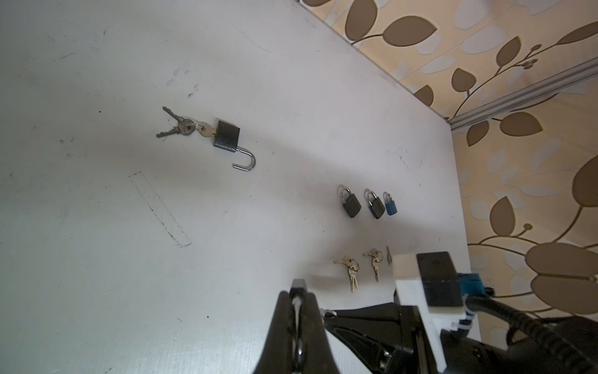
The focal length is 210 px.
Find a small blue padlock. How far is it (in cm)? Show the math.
Position in the image: (391, 206)
Edges: (385, 192), (393, 214)
Apparent size = √((393 - 385)² + (214 - 192)²) = 23 px
Real size ≈ 4.7 cm
Distance from the camera = focal length × real size / apparent size = 210 × 4.7 / 23 = 42.9 cm
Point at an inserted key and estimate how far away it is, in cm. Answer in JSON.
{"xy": [207, 130], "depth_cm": 26.6}
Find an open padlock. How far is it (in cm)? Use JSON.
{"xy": [226, 136], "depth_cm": 27.0}
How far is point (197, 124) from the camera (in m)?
0.263
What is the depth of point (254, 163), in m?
0.294
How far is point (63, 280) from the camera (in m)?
0.178
